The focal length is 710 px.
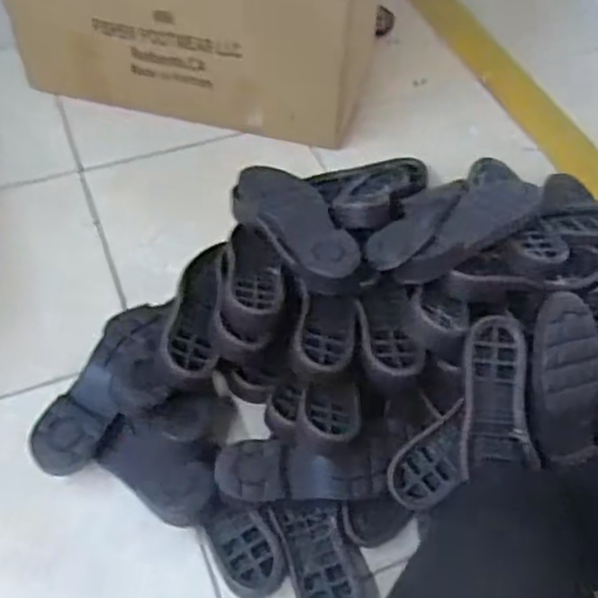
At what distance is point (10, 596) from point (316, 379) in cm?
42.5

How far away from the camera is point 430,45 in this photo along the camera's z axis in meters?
1.449

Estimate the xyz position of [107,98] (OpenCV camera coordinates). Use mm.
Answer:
(-329, -345, 1237)

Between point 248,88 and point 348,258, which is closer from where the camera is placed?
point 348,258

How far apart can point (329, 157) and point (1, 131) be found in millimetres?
669

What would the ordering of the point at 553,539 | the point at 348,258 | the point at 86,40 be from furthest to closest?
1. the point at 86,40
2. the point at 348,258
3. the point at 553,539

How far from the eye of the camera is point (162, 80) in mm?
1220

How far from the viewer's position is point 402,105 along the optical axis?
1363mm

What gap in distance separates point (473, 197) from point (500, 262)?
10.6 centimetres

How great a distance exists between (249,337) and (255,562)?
26.7 cm

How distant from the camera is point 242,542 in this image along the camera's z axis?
0.845 metres

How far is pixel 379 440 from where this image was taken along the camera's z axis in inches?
34.53

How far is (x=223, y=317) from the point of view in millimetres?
894

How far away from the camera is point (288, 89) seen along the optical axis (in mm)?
1158

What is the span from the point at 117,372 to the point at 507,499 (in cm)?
49.6

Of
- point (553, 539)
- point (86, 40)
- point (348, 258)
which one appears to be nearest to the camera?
point (553, 539)

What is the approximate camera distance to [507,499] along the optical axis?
2.678 ft

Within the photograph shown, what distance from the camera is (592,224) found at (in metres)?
0.994

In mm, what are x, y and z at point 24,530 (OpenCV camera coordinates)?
(-326, 274, 861)

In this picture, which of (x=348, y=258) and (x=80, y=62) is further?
(x=80, y=62)

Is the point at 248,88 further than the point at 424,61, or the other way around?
the point at 424,61

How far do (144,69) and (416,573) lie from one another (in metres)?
0.898

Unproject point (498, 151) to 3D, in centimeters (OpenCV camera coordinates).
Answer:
(36.2, -26.8, 127.7)
